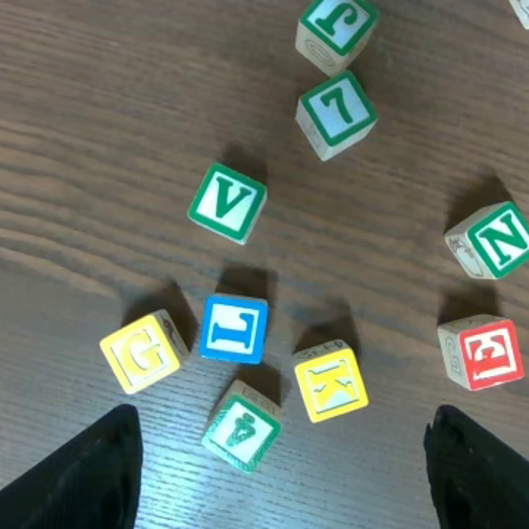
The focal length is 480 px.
- In a right-to-left scan of the image, is the green-faced cube at (491, 241) met after or before the midpoint?
- before
- The arm nudges the yellow-faced cube at (146, 350) directly toward the block at (338, 119). In which image direction does the yellow-faced cube at (146, 350) move, left or right?
- right
- If the camera pans steadily, which direction, left or right, makes the green-faced cube at (491, 241) drop out of view soonest?
- left
